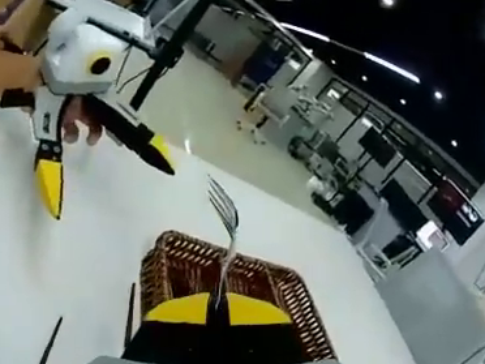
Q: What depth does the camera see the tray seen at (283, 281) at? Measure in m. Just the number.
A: 0.426
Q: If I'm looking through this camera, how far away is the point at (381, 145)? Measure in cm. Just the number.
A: 366.5
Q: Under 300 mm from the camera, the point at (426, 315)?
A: Nope
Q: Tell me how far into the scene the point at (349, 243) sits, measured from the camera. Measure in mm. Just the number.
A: 938
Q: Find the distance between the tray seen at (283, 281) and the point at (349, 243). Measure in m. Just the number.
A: 0.608
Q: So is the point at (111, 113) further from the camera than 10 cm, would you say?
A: Yep
